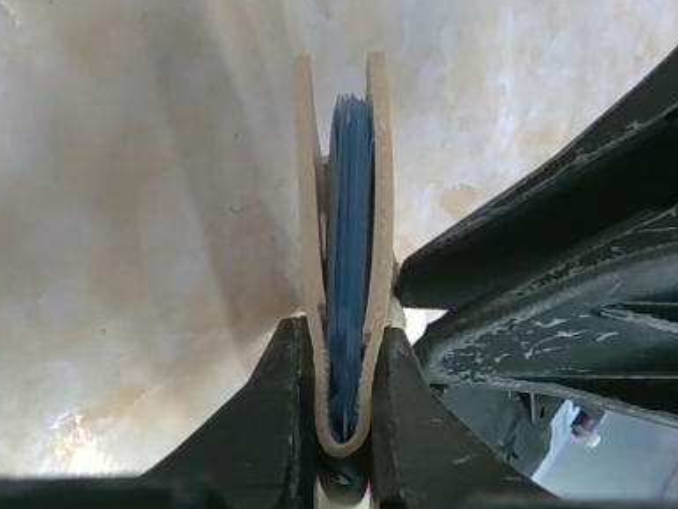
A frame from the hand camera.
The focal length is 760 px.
Find the distance between pixel (x=103, y=435) and pixel (x=189, y=298).
A) 8.3 cm
B) 3.9 cm
B)
distance camera pixel (x=279, y=97)
A) 65.0 cm
B) 30.2 cm
C) 44.3 cm
D) 20.6 cm
D)
Of pixel (x=326, y=67) and pixel (x=166, y=249), which is a longer way from the camera?
A) pixel (x=166, y=249)
B) pixel (x=326, y=67)
B)
